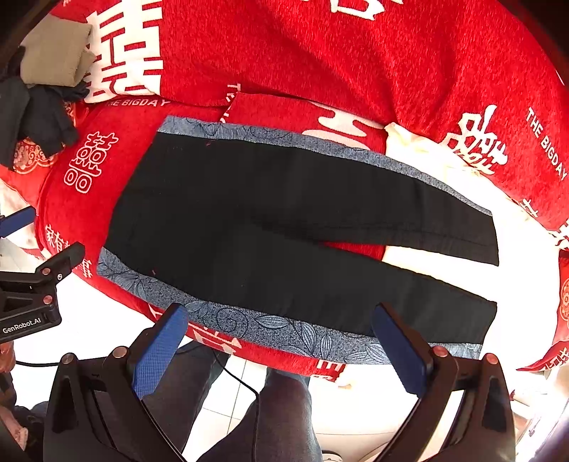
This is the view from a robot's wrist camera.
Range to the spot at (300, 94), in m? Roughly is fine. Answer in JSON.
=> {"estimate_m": 0.38}
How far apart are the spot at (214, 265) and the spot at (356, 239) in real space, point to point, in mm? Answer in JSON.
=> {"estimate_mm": 225}
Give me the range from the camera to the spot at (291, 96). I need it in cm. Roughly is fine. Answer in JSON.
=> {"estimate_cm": 39}
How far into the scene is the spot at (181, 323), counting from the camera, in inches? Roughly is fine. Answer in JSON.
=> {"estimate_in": 4}
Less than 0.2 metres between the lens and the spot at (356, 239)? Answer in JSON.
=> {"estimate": false}
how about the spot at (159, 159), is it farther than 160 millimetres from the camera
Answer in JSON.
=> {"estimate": true}
